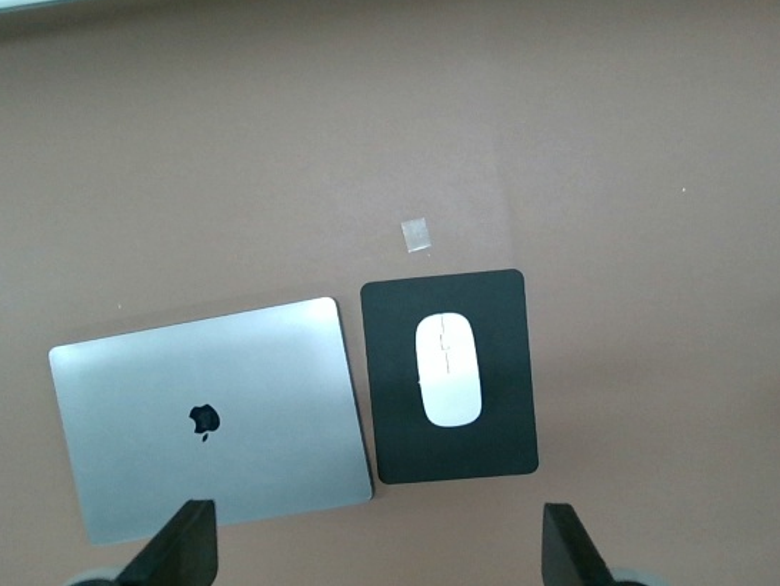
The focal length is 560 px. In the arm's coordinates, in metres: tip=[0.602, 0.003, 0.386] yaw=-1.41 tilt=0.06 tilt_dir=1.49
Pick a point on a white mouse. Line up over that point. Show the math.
White mouse: at (445, 342)
Spot straight below the gripper: (427, 340)
Error right in the image ≈ 0.017 m
Error up in the image ≈ -0.002 m
Image right, in the arm's axes = (cos(yaw), sin(yaw)) = (cos(-1.41), sin(-1.41)) = (0.160, -0.987)
Image up, in the arm's axes = (-sin(yaw), cos(yaw)) = (0.987, 0.160)
Move = error right × image right + error up × image up = 0.017 × (0.160, -0.987) + (-0.002) × (0.987, 0.160) = (0.001, -0.017) m
Target = tip + move = (0.602, 0.003) + (0.001, -0.017) = (0.603, -0.014) m
Distance to move = √(0.001² + (-0.017)²) = 0.017 m
Lined up to begin with (within 0.02 m)? 0.017 < 0.02, so yes
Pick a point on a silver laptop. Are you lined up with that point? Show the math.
Silver laptop: at (232, 408)
Spot straight below the gripper: (427, 340)
Error right in the image ≈ -0.199 m
Error up in the image ≈ -0.065 m
Image right, in the arm's axes = (cos(yaw), sin(yaw)) = (cos(-1.41), sin(-1.41)) = (0.160, -0.987)
Image up, in the arm's axes = (-sin(yaw), cos(yaw)) = (0.987, 0.160)
Move = error right × image right + error up × image up = -0.199 × (0.160, -0.987) + (-0.065) × (0.987, 0.160) = (-0.096, 0.186) m
Target = tip + move = (0.602, 0.003) + (-0.096, 0.186) = (0.506, 0.189) m
Distance to move = √((-0.096)² + 0.186²) = 0.209 m
Lined up (within 0.02 m)? 0.209 ≥ 0.02, so no
